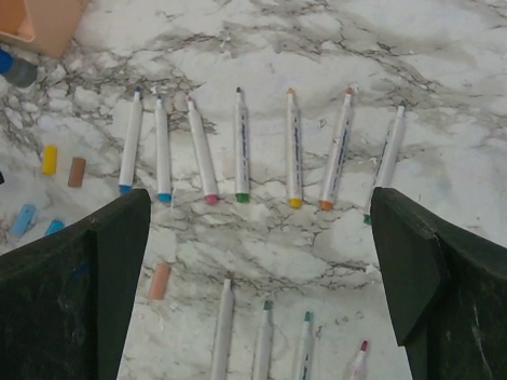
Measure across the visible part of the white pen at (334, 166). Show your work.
Physical span ≈ 11.3 cm
Edges: (325, 210), (351, 87)
Span in the image = √((351 - 325)² + (210 - 87)²) = 126 px
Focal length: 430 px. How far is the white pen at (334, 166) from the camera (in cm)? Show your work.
Distance = focal length × physical span / span in the image = 430 × 11.3 / 126 = 38.6 cm
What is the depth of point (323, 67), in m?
0.41
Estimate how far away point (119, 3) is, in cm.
49.3
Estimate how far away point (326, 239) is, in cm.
36.2
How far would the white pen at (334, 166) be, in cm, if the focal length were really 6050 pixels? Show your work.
Distance = focal length × physical span / span in the image = 6050 × 11.3 / 126 = 542.6 cm
